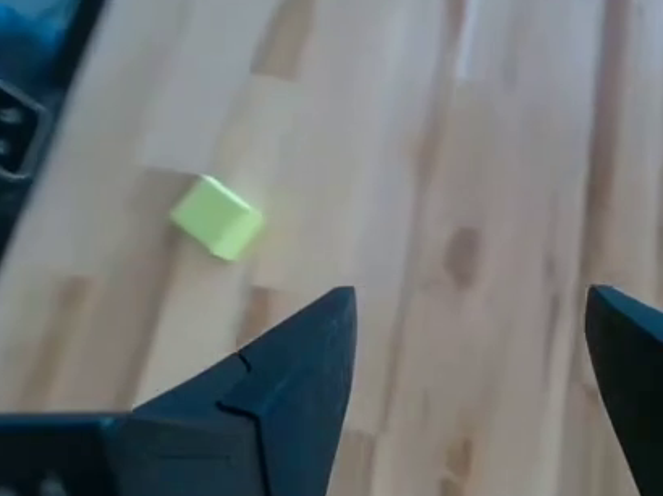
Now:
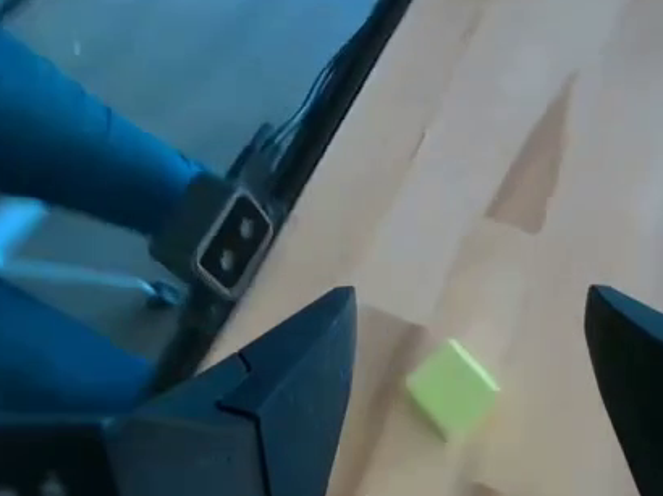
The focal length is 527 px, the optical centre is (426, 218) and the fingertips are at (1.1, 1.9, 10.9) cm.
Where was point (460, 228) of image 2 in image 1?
[226, 87]
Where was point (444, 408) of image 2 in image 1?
[213, 235]
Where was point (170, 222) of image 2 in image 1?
out of view
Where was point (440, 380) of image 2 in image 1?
[205, 213]
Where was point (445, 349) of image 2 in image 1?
[205, 187]
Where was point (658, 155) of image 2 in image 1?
out of view
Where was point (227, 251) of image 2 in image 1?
out of view
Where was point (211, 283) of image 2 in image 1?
out of view
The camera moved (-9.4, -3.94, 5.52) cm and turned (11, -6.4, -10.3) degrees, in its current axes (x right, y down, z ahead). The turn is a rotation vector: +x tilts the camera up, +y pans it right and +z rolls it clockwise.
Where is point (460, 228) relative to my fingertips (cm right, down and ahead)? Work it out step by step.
In image 1: (226, 87)
Lens distortion: small
Without the rotation = (226, 87) rotated by (-11, 6.4, 10.3) degrees = (312, 167)
Parallax in x = 312 - 460 = -148 px
Pixels from centre = 312 - 426 = -114 px
Depth = (focal length * move right - pixels from centre * move ahead) / parallax = (527 * (-9.4) - (-114) * 5.52) / (-148) = (-4953.8 - (-629.28)) / (-148) = -4324.52 / (-148) = 29.2 cm
Right of the camera = (x - centre x) * depth / focal length = (460 - 426) * 29.2 / 527 = 1.9 cm
Down from the camera = (y - centre y) * depth / focal length = (228 - 218) * 29.2 / 527 = 0.6 cm
From the fingertips = (right, down, depth) - fingertips = (1.9, 0.6, 29.2) - (1.1, 1.9, 10.9) = (0.8, -1.3, 18.3) cm
Would closing now pinch that exact spot? no
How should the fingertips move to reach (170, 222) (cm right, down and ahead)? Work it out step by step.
In image 1: out of view, so can't triangulate
Depth by eye ≈ 23.2 cm
Right of the camera = (x - centre x) * depth / focal length = (170 - 426) * 23.2 / 527 = -11.3 cm
Down from the camera = (y - centre y) * depth / focal length = (222 - 218) * 23.2 / 527 = 0.2 cm
From the fingertips = (right, down, depth) - fingertips = (-11.3, 0.2, 23.2) - (1.1, 1.9, 10.9) = (-12.4, -1.7, 12.3) cm
Would closing now pinch that exact spot? no
